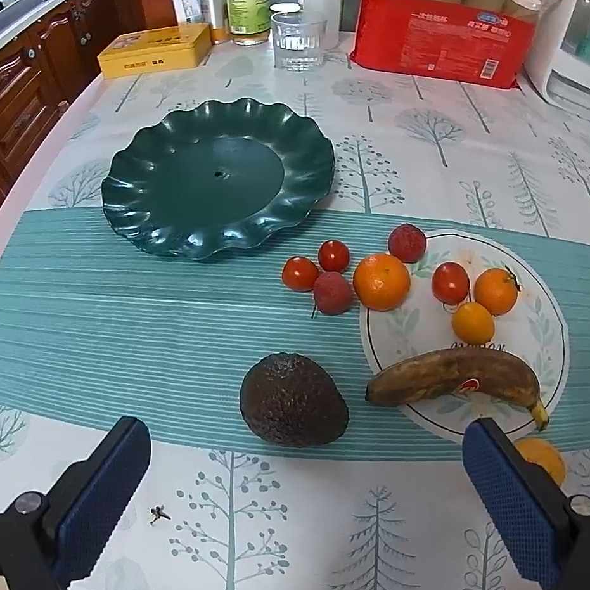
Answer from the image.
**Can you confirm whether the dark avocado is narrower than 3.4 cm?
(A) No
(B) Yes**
(A) No

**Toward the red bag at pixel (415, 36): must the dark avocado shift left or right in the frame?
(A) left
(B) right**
(B) right

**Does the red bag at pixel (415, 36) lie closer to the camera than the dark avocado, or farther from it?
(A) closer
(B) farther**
(B) farther

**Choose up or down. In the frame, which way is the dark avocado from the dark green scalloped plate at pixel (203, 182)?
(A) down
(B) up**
(A) down

